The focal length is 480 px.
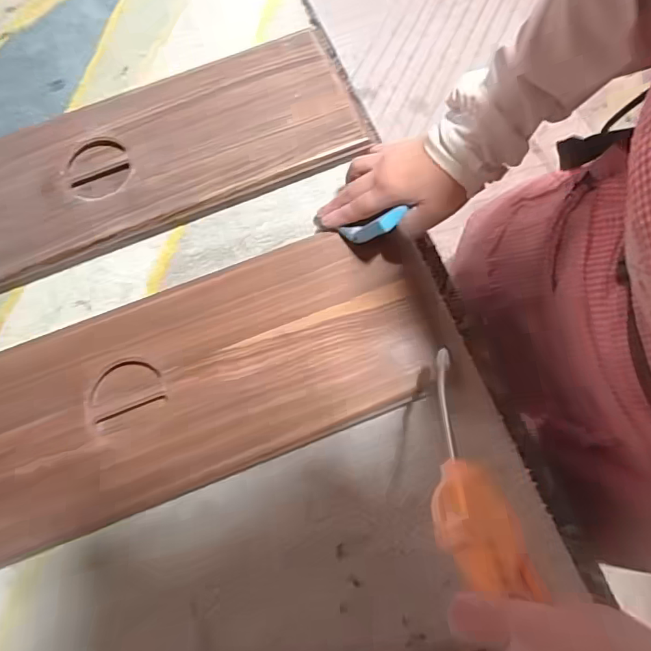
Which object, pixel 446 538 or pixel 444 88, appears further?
pixel 444 88

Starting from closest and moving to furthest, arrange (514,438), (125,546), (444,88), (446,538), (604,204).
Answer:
1. (446,538)
2. (604,204)
3. (125,546)
4. (514,438)
5. (444,88)

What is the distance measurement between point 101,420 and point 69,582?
126 millimetres

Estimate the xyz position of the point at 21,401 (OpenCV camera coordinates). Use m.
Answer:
(-0.271, 0.066, 0.422)

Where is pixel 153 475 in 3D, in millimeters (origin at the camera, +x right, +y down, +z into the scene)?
(-145, 123, 410)

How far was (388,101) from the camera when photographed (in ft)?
4.47

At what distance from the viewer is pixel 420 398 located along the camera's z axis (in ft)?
1.45

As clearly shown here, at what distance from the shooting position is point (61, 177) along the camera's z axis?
18.75 inches

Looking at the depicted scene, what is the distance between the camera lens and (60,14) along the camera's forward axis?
21.40 inches

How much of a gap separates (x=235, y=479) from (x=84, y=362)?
0.565 feet

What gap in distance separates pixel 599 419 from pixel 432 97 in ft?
3.93

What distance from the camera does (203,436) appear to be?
41.5cm

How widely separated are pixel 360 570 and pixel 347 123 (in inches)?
16.43

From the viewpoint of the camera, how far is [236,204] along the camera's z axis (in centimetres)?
48.9

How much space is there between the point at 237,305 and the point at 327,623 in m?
0.27

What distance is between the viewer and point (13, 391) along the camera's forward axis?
424 mm

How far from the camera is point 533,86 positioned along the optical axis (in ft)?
1.11

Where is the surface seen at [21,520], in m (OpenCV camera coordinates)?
(-0.248, 0.155, 0.395)

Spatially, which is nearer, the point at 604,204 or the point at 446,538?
the point at 446,538

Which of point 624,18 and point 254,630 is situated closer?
point 624,18

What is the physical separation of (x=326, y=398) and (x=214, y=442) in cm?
10.2

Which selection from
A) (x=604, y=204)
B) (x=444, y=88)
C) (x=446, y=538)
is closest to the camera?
(x=446, y=538)

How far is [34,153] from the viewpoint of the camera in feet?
1.58
